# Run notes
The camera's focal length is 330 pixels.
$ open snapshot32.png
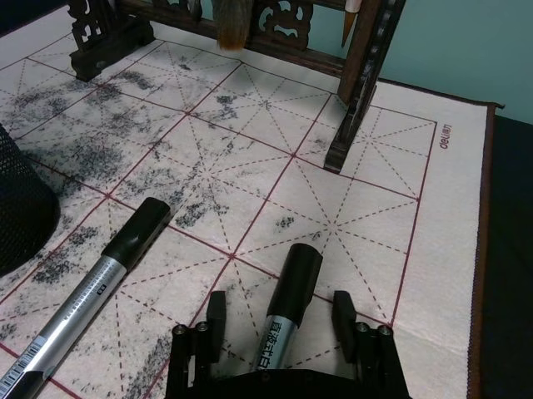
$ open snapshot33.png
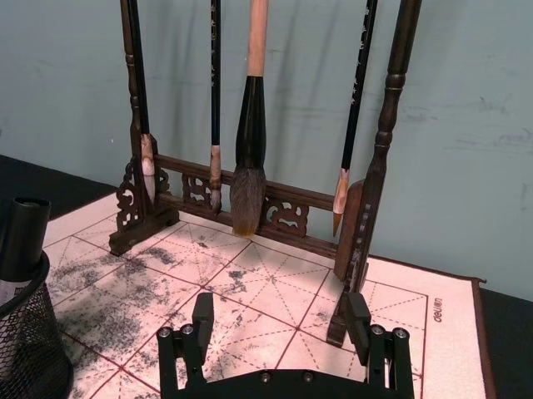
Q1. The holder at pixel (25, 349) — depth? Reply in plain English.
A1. Measured from the camera, the holder at pixel (25, 349) is 183 millimeters away.

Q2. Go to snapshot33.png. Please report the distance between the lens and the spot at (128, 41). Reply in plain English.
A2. The camera sees the spot at (128, 41) at a depth of 294 millimeters.

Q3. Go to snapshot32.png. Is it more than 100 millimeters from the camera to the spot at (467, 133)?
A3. Yes

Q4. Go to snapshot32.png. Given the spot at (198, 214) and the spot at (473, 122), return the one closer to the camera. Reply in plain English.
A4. Between the spot at (198, 214) and the spot at (473, 122), the one closer to the camera is the spot at (198, 214).

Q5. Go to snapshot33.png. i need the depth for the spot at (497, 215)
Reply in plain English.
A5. The spot at (497, 215) lies at roughly 324 millimeters from the camera.

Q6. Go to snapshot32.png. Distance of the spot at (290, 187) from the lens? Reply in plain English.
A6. Along the camera's viewing axis, the spot at (290, 187) is 241 millimeters out.

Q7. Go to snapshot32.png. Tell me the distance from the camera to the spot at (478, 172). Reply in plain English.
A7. Relative to the camera, the spot at (478, 172) sits at a depth of 254 millimeters.

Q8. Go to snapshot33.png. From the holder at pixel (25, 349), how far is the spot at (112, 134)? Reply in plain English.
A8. The real-world distance between the holder at pixel (25, 349) and the spot at (112, 134) is approximately 389 millimeters.

